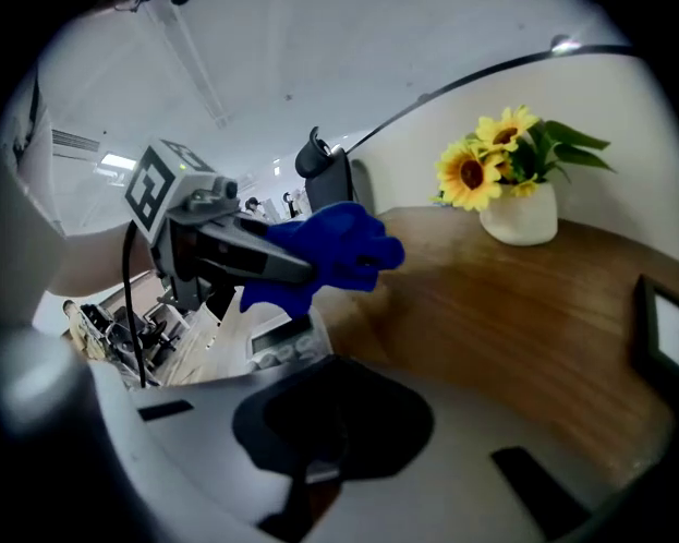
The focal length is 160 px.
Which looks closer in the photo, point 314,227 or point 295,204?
point 314,227

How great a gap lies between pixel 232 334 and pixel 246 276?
0.214m

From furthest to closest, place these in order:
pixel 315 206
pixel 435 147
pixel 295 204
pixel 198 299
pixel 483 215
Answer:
pixel 295 204 > pixel 315 206 > pixel 435 147 > pixel 483 215 > pixel 198 299

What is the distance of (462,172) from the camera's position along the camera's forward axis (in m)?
0.163

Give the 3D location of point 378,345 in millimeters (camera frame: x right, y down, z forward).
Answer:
(35, 66, 138)

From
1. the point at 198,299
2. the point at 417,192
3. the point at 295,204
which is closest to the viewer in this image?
the point at 198,299

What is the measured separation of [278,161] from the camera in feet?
10.877

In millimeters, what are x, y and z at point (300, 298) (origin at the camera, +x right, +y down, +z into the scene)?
(-37, 25, 153)

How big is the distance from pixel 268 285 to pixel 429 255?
21.3cm

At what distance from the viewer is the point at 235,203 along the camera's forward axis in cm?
15.8

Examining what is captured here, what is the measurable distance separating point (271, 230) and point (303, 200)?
1777 mm

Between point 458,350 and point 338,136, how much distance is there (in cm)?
471.8

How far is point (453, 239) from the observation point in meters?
0.228

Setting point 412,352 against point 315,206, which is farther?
point 315,206

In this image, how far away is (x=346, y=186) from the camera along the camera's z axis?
58.4cm

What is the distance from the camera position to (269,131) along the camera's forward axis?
8.777 feet

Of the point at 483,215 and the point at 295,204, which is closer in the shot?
the point at 483,215

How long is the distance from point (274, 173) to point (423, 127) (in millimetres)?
4172

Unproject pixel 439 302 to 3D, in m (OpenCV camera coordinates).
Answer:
(0.100, 0.031, 0.147)

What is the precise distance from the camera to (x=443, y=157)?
0.170 metres

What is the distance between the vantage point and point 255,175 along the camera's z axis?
3.258 meters

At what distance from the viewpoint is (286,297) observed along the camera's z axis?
150mm

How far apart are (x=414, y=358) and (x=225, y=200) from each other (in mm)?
222
